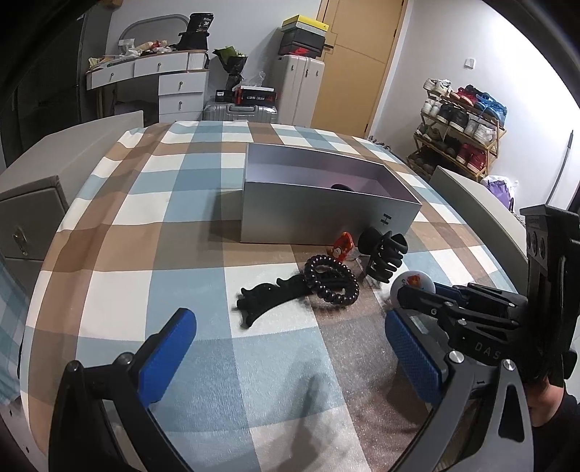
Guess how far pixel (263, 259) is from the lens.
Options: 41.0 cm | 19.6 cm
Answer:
19.6 cm
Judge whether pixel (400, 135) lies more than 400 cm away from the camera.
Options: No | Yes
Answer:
No
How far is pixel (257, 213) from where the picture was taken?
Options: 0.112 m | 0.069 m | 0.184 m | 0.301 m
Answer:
0.184 m
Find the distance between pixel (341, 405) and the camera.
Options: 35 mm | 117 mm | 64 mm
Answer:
117 mm
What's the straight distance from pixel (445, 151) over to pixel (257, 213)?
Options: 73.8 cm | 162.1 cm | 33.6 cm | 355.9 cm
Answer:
162.1 cm
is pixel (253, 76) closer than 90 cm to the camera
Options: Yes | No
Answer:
No
